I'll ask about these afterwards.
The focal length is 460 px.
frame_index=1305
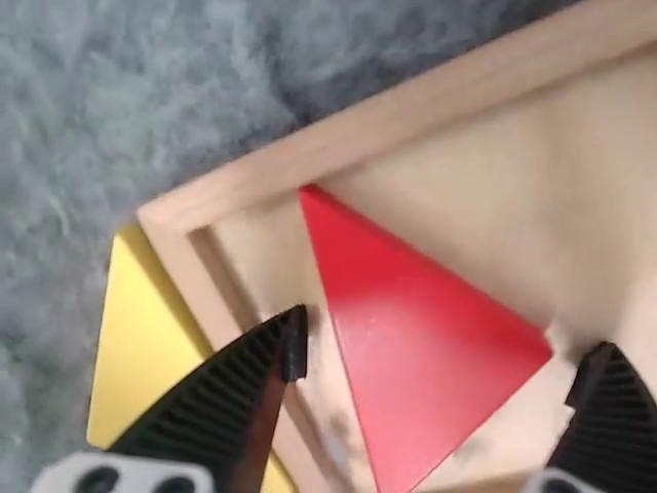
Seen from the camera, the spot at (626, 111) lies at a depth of 95 mm.
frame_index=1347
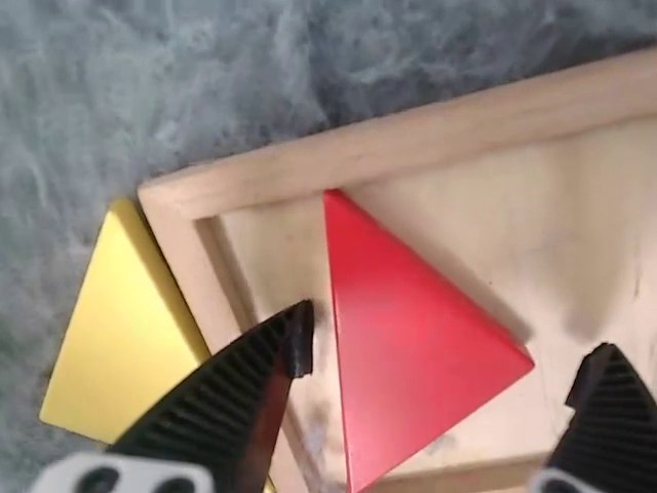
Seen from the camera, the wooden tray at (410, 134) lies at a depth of 93 mm.
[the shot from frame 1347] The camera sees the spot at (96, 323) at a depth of 119 mm.
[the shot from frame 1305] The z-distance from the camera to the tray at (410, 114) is 93 mm.
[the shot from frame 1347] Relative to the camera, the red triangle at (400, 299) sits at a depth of 111 mm.
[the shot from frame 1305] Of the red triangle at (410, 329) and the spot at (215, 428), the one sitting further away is the red triangle at (410, 329).
